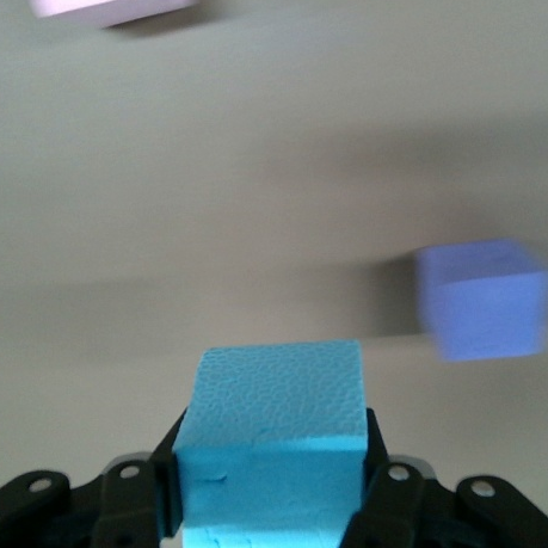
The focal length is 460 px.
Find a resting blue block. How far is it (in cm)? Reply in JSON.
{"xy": [270, 447], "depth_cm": 12.5}
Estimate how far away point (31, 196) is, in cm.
32.6
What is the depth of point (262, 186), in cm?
32.0
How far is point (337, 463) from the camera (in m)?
0.12
